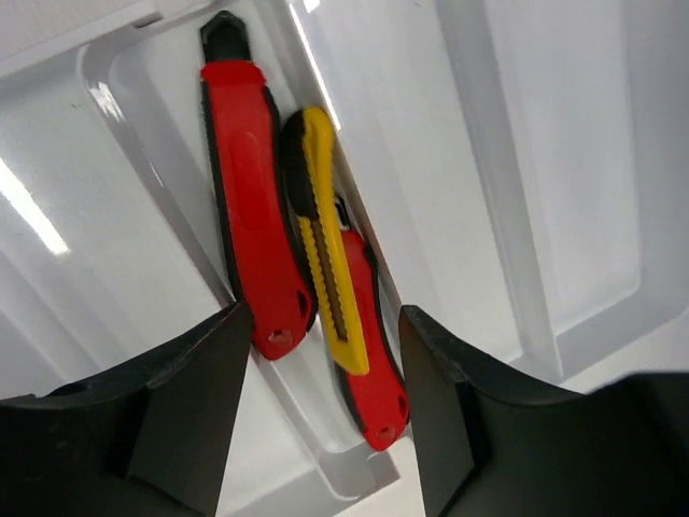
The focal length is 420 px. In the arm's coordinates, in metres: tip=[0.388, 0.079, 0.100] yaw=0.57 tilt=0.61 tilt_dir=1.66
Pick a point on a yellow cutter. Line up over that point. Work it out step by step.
Yellow cutter: pixel (324, 260)
Where the gripper would land: (290, 260)
Offset right in the image ≈ 0.015 m
Offset up in the image ≈ 0.001 m
Image right, in the arm's axes = (cos(yaw), sin(yaw)) = (cos(0.57), sin(0.57)) = (0.842, 0.540)
Image up, in the arm's axes = (-sin(yaw), cos(yaw)) = (-0.540, 0.842)
Move = offset right * image right + offset up * image up = 0.015 * (0.842, 0.540) + 0.001 * (-0.540, 0.842) = (0.012, 0.009) m
Goal = tip + move = (0.388, 0.079) + (0.012, 0.009) = (0.400, 0.088) m
Length of the move = sqrt(0.012^2 + 0.009^2) = 0.015 m
Lined up before moving (within 0.02 m)? 0.015 < 0.02, so yes
